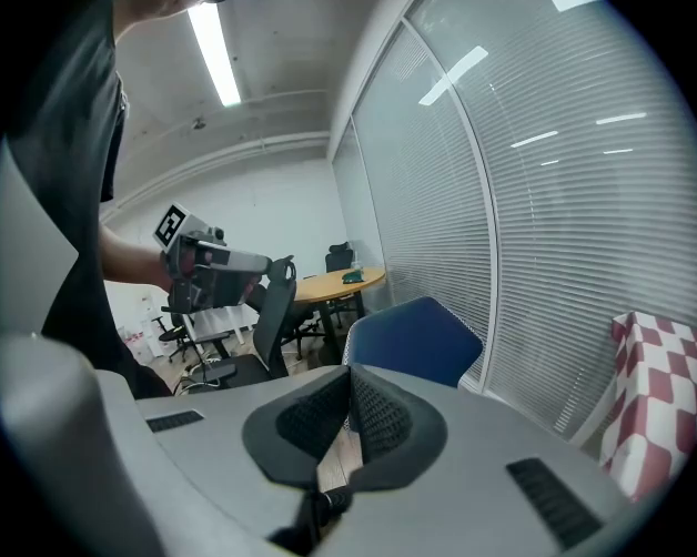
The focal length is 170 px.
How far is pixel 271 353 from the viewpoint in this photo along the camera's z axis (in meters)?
0.790

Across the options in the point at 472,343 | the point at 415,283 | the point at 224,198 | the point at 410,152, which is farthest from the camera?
the point at 224,198

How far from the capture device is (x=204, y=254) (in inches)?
7.37

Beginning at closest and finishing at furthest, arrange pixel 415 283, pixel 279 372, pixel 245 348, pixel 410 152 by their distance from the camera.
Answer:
pixel 279 372 → pixel 410 152 → pixel 415 283 → pixel 245 348

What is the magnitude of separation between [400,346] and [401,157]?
1.270m

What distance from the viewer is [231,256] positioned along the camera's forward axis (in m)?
0.193

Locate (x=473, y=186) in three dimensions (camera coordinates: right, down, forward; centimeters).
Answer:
(59.4, -44.0, 63.8)

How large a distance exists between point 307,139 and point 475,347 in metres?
3.157

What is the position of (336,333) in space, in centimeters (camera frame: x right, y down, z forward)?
(-14.6, 68.8, 204.1)

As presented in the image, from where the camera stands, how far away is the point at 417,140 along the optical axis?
0.852 metres

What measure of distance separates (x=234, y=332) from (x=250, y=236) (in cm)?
169.2

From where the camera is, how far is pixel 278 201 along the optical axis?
8.503 feet

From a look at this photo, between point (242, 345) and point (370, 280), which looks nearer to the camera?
point (370, 280)

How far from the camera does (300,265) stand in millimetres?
2785

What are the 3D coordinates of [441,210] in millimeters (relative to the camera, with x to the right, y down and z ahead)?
(544, -404, 881)

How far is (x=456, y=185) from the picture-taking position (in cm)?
72.5

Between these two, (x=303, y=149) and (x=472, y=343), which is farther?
(x=303, y=149)

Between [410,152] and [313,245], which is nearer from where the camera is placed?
[410,152]

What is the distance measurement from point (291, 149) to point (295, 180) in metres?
0.529

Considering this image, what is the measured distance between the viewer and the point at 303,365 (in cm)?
153.0

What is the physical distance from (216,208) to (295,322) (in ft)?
8.345

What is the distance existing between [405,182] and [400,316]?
42.20 inches

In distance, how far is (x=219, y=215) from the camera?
7.967ft
